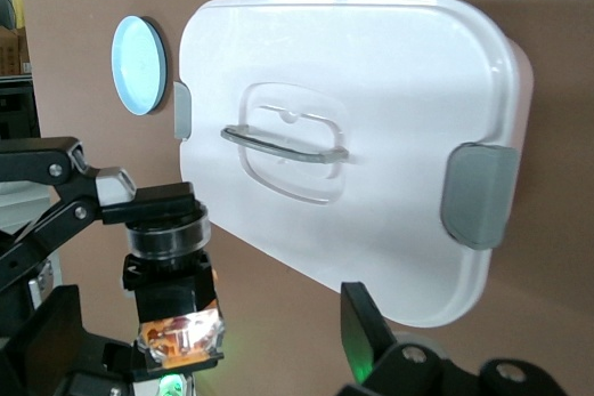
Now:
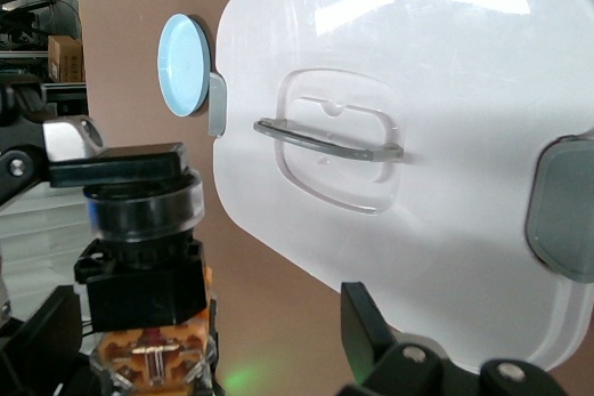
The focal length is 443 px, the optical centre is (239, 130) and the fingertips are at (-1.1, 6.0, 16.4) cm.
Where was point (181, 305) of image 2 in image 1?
[199, 299]
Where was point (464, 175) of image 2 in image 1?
[395, 172]
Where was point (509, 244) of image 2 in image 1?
[429, 224]
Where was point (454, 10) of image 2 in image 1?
[385, 42]
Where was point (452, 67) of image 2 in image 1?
[384, 87]
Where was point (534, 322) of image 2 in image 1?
[448, 281]
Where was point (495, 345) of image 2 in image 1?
[420, 300]
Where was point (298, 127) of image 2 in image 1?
[258, 132]
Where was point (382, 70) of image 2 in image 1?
[329, 86]
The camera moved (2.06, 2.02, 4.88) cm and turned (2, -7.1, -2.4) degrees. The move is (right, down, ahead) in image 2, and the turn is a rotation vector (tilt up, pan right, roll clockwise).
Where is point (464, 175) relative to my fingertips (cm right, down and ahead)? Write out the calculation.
In image 1: (395, 172)
Lens distortion: small
Corrected for the turn = (395, 172) rotated by (-2, 7.1, 2.4) degrees = (458, 198)
Disparity in y = 198 − 175 = 23 px
Pixels from centre = 198 − 130 = 68 px
Depth = (focal length × move down − pixels from centre × move ahead) ÷ disparity = (443 × 2.02 − 68 × 4.88) ÷ 23 = (894.86 − 331.84) ÷ 23 = 563.02 ÷ 23 = 24.5 cm
Right of the camera = (x − centre x) × depth ÷ focal length = (464 − 239) × 24.5 ÷ 443 = 12.4 cm
Down from the camera = (y − centre y) × depth ÷ focal length = (175 − 130) × 24.5 ÷ 443 = 2.5 cm
Offset = (right, down, depth) − fingertips = (12.4, 2.5, 24.5) − (-1.1, 6.0, 16.4) = (13.5, -3.5, 8.1) cm
Between the fingers? no
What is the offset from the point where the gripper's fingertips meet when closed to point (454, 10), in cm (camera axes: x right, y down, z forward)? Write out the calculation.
In image 1: (385, 42)
Lens distortion: small
Corrected for the turn = (385, 42) rotated by (-2, 7.1, 2.4) degrees = (451, 62)
Disparity in y = 62 − 10 = 52 px
Pixels from centre = 62 − 130 = -68 px
Depth = (focal length × move down − pixels from centre × move ahead) ÷ disparity = (443 × 2.02 − (-68) × 4.88) ÷ 52 = (894.86 − (-331.84)) ÷ 52 = 1226.7 ÷ 52 = 23.6 cm
Right of the camera = (x − centre x) × depth ÷ focal length = (454 − 239) × 23.6 ÷ 443 = 11.5 cm
Down from the camera = (y − centre y) × depth ÷ focal length = (10 − 130) × 23.6 ÷ 443 = -6.4 cm
Offset = (right, down, depth) − fingertips = (11.5, -6.4, 23.6) − (-1.1, 6.0, 16.4) = (12.6, -12.4, 7.2) cm
Between the fingers? no
